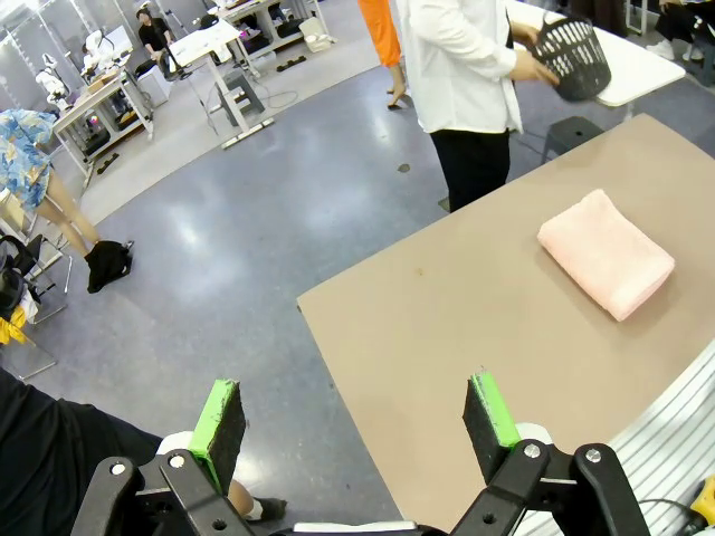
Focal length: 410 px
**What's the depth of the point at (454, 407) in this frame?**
0.65 m.

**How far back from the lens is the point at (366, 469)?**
1.45 m.

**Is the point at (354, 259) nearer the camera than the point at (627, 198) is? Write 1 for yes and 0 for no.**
0

